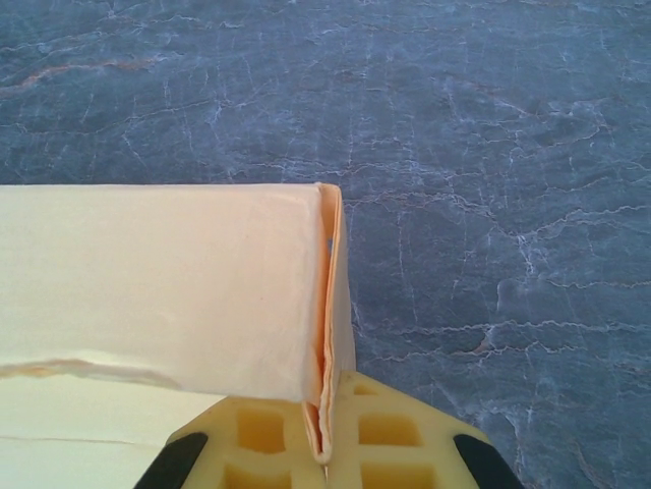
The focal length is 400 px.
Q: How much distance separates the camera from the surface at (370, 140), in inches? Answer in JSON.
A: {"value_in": 8.0}
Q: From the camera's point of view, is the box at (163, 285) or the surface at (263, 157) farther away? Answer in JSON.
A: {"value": "surface at (263, 157)"}
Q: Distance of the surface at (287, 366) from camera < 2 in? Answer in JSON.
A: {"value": false}
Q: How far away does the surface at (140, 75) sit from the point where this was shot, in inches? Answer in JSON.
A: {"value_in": 9.4}
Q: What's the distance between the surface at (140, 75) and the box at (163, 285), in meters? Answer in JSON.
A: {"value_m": 0.197}
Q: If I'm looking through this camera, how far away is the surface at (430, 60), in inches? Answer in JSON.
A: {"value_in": 8.8}
